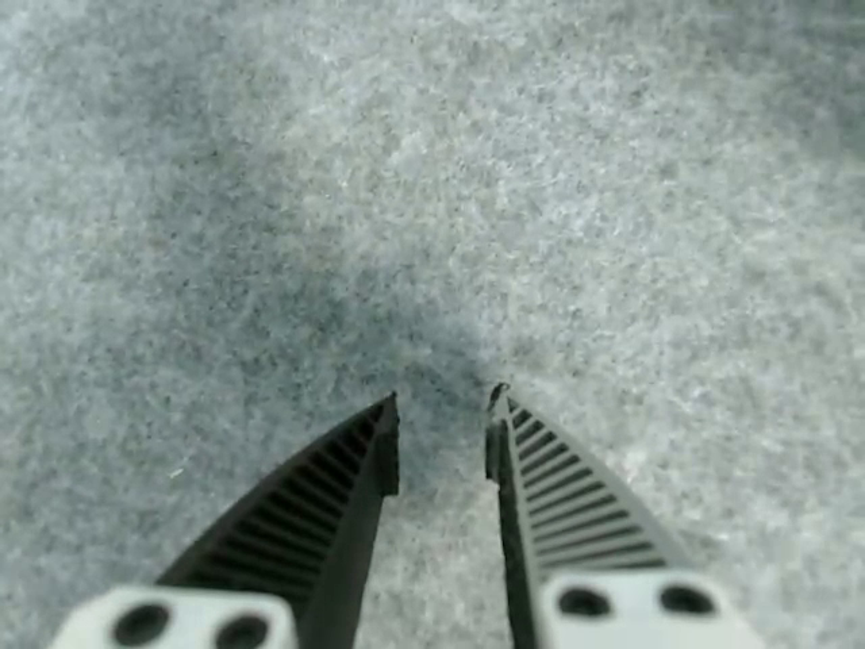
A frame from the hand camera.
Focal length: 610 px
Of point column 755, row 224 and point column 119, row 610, point column 119, row 610 is higher.
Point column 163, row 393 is 0 centimeters above the work surface.
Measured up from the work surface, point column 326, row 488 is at 3 centimeters.
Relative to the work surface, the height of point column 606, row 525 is 4 centimeters.
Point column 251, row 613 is 6 centimeters above the work surface.
